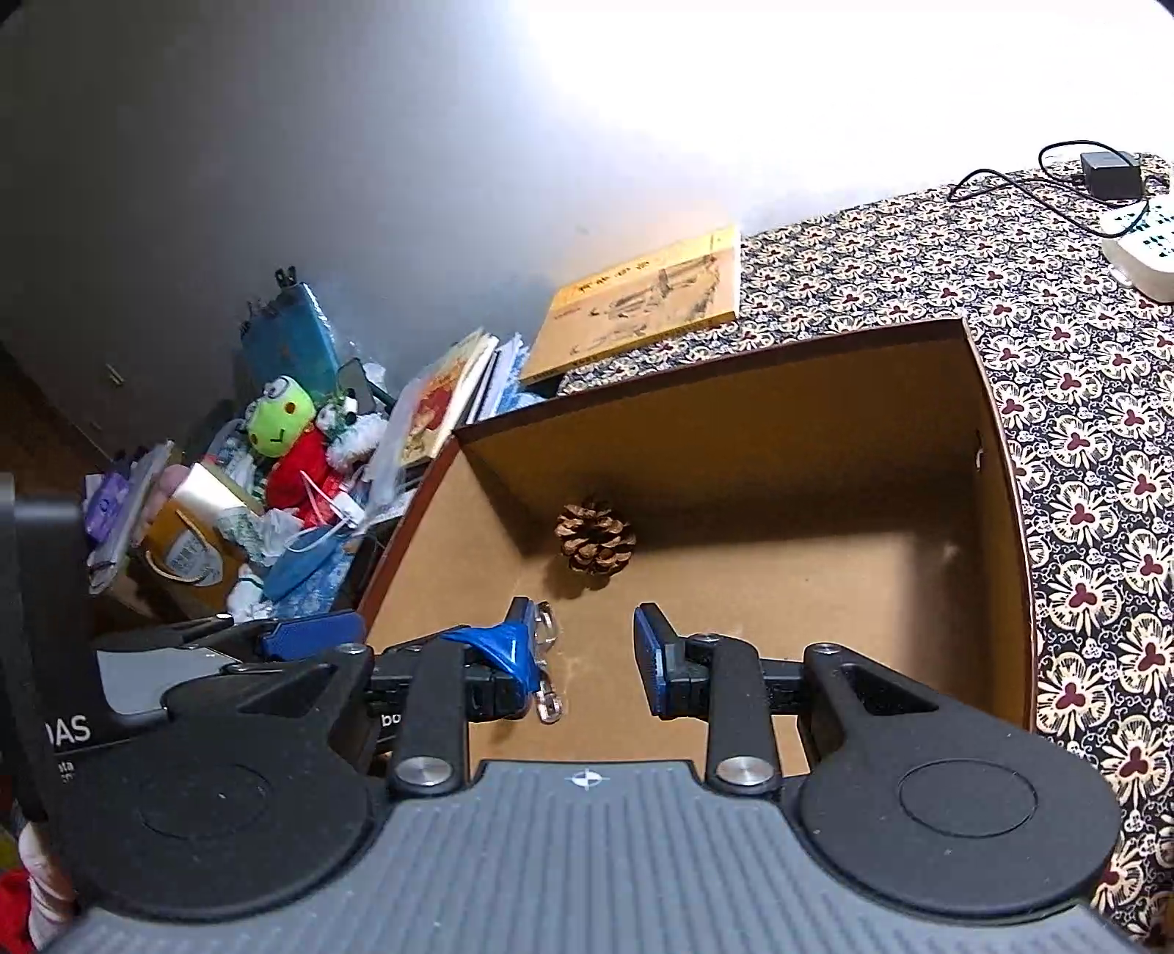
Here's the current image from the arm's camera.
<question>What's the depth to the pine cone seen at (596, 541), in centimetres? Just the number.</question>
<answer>34.7</answer>
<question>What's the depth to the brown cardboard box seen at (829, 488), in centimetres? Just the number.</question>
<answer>30.5</answer>
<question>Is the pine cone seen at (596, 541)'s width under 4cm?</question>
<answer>Nope.</answer>
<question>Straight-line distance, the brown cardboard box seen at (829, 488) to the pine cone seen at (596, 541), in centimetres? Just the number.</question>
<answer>14.9</answer>
